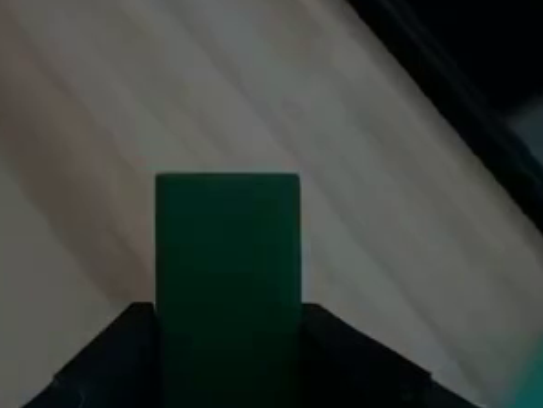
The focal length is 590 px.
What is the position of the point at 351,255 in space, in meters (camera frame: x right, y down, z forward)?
(0.044, 0.029, 0.348)

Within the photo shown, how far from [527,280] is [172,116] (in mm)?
254

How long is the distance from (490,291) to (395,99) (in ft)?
0.45

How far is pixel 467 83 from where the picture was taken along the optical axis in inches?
17.29

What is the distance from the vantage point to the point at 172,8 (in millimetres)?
351

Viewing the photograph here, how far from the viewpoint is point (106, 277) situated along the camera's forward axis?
26.8cm

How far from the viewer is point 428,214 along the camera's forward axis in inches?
15.37

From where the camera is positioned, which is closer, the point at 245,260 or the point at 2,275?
the point at 245,260

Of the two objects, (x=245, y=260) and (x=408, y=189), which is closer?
(x=245, y=260)

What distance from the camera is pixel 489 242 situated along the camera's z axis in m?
0.41

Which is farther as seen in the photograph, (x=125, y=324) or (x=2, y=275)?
(x=2, y=275)

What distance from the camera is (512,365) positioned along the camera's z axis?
377mm

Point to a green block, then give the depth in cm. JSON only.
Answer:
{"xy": [227, 240], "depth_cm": 9.3}

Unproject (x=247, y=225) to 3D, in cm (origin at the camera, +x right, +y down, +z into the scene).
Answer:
(-0.4, 0.3, 9.4)

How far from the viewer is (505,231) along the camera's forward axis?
42.0 cm

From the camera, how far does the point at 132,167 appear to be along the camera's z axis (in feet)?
0.97

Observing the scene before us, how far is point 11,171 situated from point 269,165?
0.468 feet

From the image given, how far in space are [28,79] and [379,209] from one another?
214mm
